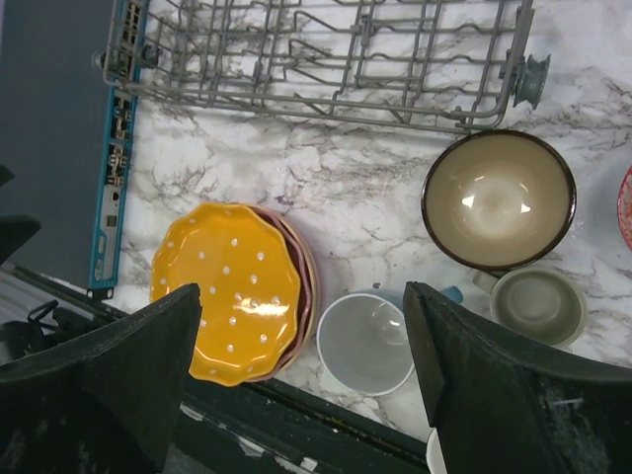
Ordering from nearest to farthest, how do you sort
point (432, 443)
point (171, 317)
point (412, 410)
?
point (171, 317)
point (432, 443)
point (412, 410)

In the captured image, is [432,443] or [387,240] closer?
[432,443]

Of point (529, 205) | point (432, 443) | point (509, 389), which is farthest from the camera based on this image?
point (529, 205)

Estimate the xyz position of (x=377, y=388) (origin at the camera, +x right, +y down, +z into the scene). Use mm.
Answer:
(46, 117, 304)

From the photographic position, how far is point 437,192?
13.12 inches

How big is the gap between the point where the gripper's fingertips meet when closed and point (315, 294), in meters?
0.246

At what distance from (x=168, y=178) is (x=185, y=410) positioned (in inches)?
12.50

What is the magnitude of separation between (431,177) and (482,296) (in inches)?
5.03

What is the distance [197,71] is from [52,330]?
478 mm

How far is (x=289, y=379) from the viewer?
452 millimetres

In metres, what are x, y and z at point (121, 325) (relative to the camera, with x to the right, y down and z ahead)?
(-0.051, 0.022, 0.100)

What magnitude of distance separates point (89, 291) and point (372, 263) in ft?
1.357

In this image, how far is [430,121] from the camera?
0.386 meters

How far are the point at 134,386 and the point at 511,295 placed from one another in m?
0.333

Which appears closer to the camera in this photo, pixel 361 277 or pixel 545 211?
pixel 545 211

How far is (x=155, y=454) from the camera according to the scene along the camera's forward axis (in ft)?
0.343

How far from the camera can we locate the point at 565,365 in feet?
0.219

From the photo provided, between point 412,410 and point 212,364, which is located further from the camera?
point 212,364

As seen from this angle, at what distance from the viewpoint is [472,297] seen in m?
0.368

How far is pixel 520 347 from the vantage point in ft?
0.269

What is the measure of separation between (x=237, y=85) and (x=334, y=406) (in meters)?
0.401

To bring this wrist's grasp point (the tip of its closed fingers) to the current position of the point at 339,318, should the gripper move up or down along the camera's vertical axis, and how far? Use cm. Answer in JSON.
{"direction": "down", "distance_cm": 4.8}

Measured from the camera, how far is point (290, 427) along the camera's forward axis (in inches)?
17.84

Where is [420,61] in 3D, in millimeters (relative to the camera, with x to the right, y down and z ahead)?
(101, -179, 386)

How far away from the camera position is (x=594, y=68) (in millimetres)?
326

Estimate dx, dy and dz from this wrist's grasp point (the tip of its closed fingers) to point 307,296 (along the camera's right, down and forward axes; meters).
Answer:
(-0.005, 0.037, 0.233)

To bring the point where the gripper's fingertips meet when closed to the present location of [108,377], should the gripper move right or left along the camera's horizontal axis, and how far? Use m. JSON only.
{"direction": "left", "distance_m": 0.040}
